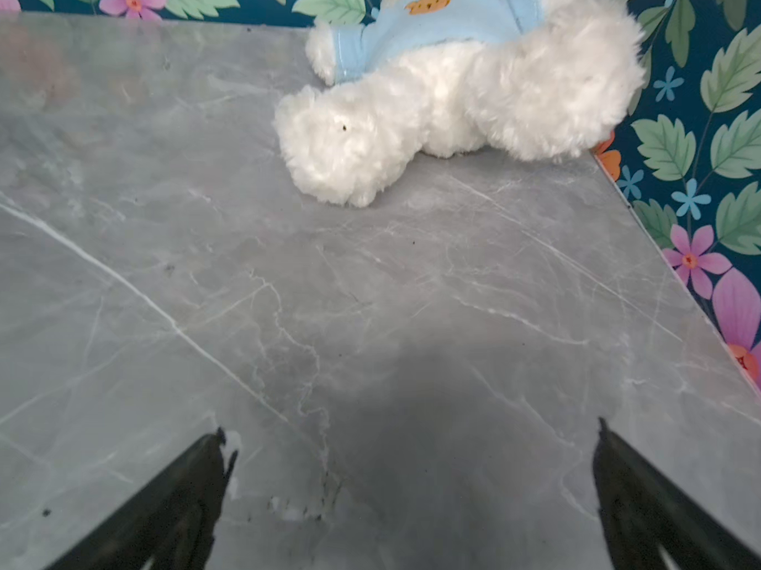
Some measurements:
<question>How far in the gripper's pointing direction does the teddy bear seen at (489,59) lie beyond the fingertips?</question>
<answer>168 mm in the pointing direction.</answer>
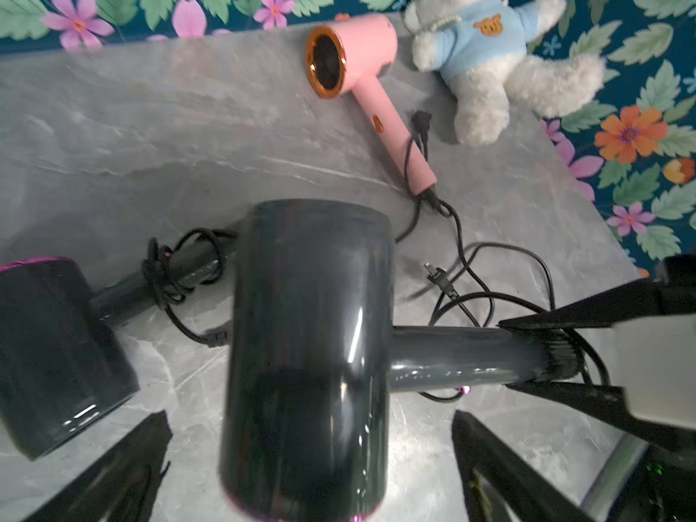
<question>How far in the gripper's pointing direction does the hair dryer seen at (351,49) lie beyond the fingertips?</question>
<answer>364 mm in the pointing direction.</answer>
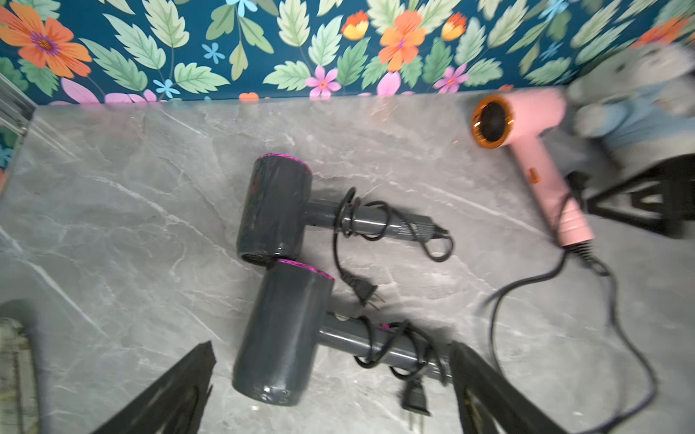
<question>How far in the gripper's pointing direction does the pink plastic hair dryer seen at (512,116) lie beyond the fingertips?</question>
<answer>313 mm in the pointing direction.</answer>
